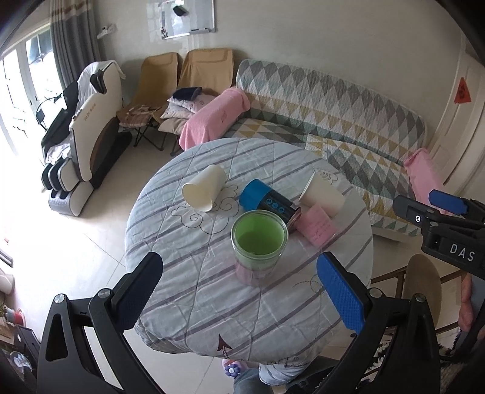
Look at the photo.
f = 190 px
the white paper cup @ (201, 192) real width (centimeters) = 6.1
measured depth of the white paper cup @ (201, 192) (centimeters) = 35.1
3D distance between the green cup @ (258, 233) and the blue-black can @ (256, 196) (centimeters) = 11.0
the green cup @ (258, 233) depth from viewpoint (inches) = 9.7
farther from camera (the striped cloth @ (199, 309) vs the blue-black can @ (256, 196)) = blue-black can
